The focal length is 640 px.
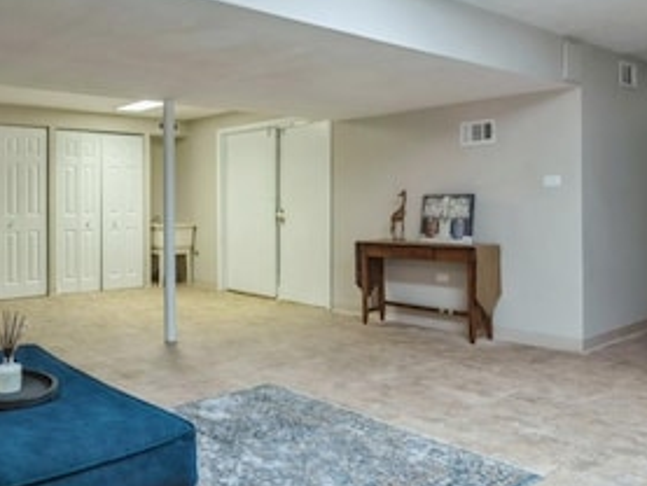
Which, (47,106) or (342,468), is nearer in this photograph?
(342,468)

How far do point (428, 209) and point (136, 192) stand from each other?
3.92 m

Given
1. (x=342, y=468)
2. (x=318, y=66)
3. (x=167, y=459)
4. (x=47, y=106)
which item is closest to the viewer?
(x=167, y=459)

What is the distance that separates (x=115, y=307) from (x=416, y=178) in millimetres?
3385

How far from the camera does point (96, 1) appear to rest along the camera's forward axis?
98.7 inches

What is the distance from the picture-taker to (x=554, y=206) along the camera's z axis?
5330mm

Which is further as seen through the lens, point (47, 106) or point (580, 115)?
point (47, 106)

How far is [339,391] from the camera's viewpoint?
4.00 meters

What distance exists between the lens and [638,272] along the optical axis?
6058 millimetres

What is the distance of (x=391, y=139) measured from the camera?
6349 mm

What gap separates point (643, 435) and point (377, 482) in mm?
1528

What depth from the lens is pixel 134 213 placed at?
7.98m

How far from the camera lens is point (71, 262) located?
24.2 feet

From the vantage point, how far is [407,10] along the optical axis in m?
3.51

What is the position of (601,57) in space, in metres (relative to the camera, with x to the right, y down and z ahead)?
(2.15, -1.50, 5.36)

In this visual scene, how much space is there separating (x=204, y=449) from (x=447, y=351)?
266 cm

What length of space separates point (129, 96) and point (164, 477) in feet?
13.2

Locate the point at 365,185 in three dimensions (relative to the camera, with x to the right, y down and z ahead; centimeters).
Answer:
(38, -60, 656)

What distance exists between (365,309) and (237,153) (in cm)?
280

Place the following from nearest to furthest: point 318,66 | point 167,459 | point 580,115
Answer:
1. point 167,459
2. point 318,66
3. point 580,115

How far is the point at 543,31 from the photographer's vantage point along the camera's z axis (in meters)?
4.64

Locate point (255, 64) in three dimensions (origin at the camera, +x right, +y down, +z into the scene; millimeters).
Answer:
(-438, -1129, 3891)

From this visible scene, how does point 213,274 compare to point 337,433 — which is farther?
point 213,274
